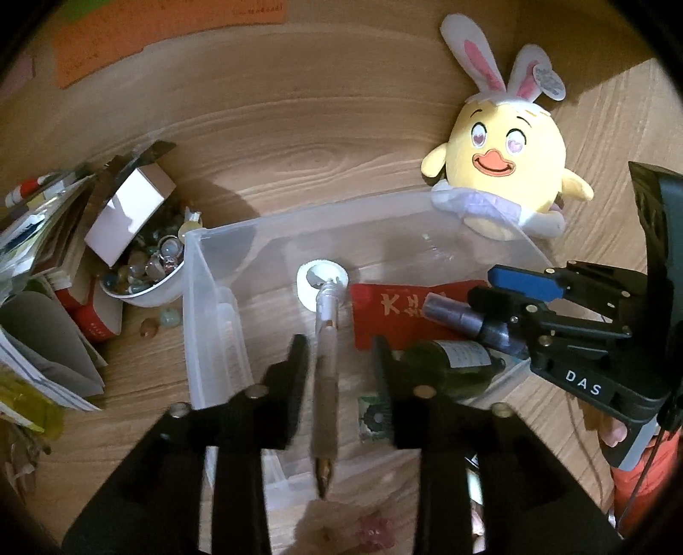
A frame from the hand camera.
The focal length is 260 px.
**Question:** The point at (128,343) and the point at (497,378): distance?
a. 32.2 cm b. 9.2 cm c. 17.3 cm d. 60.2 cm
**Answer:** a

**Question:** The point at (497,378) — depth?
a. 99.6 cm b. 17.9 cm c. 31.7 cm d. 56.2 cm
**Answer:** b

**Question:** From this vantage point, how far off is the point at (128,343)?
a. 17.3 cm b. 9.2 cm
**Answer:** a

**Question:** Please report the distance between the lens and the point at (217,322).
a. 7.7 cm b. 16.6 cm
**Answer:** b

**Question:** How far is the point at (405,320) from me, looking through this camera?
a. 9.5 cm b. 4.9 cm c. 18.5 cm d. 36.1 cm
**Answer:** c

